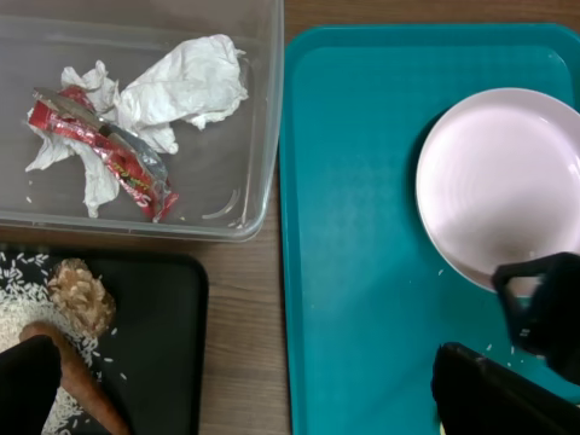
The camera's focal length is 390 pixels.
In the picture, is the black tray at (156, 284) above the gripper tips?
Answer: yes
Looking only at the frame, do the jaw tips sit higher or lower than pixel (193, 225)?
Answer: lower
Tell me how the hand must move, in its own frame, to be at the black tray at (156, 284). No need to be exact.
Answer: 3 in left, 5 in down, 8 in forward
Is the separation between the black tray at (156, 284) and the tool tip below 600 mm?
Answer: yes
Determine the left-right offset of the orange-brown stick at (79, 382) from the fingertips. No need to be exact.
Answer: 5 in left
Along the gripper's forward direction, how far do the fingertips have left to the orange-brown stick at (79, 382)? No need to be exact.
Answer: about 6 in
